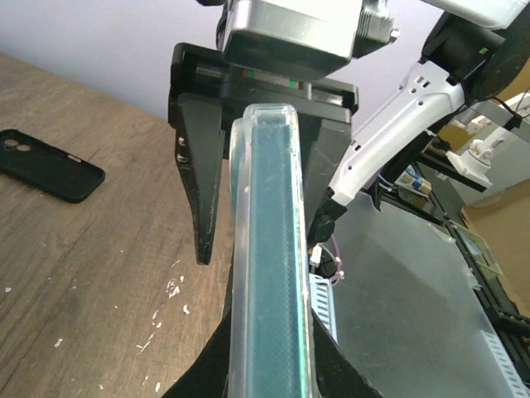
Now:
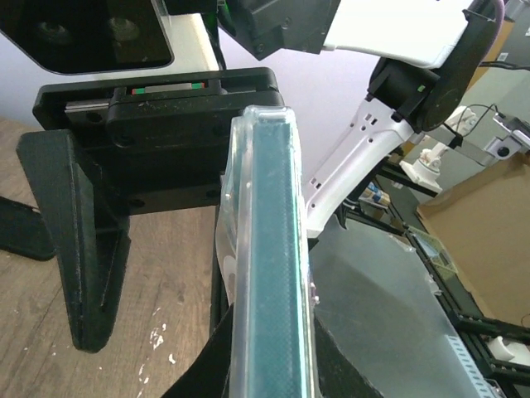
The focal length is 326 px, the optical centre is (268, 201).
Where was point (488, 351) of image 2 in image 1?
[528, 354]
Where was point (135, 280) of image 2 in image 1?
[158, 232]
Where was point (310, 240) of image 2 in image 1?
[338, 205]
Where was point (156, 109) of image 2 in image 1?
moved
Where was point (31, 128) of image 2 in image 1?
[75, 85]
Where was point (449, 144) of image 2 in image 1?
[505, 125]
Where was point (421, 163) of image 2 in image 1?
[470, 155]
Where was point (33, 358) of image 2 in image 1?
[55, 288]
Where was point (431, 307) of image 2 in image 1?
[468, 300]
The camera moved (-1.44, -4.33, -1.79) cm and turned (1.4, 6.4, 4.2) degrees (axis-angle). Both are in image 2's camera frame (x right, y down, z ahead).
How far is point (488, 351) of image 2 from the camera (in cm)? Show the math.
Same point in image 1: (528, 354)
Lens distortion: small
Corrected for the turn = (528, 354) rotated by (-1.4, -6.4, -4.2) degrees = (485, 334)
Shift in y = 334 - 351 = -17 px
Pixels from centre = 334 - 201 = 133 px
Depth = (focal length * move down - pixels from centre * move ahead) / shift = (326 * (-4.33) - 133 * (-1.79)) / (-17) = (-1411.58 - (-238.07)) / (-17) = -1173.51 / (-17) = 69.0 cm
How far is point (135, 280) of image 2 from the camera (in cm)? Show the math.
Same point in image 1: (158, 232)
Lens distortion: small
Corrected for the turn = (158, 232) rotated by (-1.4, -6.4, -4.2) degrees = (118, 251)
Shift in y = 251 - 280 = -29 px
Pixels from centre = 251 - 201 = 50 px
Depth = (focal length * move down - pixels from centre * move ahead) / shift = (326 * (-4.33) - 50 * (-1.79)) / (-29) = (-1411.58 - (-89.5)) / (-29) = -1322.08 / (-29) = 45.6 cm
